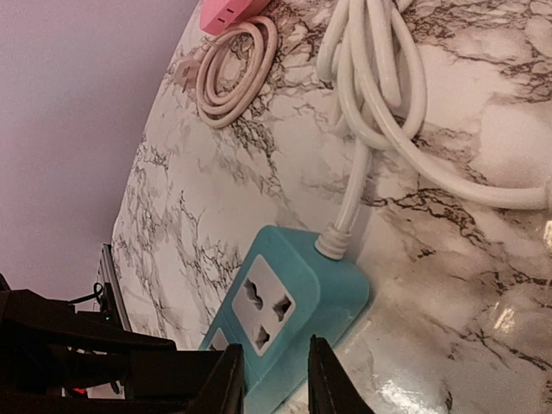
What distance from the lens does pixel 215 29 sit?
0.756ft

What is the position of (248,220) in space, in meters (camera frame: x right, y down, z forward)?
(-0.014, 0.011, 0.200)

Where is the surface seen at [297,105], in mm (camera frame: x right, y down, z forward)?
(19, -63, 184)

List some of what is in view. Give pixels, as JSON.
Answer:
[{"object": "pink cord", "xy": [228, 65]}]

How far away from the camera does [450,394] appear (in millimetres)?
85

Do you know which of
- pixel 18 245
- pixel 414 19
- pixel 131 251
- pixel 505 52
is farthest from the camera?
pixel 18 245

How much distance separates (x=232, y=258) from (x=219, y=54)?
0.675 feet

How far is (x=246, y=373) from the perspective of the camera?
0.12 metres

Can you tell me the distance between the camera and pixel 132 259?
15.58 inches

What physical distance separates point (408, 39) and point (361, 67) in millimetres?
36

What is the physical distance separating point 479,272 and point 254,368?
0.10 metres

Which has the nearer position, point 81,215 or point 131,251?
point 131,251

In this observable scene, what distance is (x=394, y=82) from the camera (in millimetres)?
111

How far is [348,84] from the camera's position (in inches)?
4.71

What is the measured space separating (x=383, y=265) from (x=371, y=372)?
0.05 m

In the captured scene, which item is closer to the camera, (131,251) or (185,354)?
(185,354)

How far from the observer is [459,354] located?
0.289 ft

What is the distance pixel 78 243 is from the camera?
0.56 metres
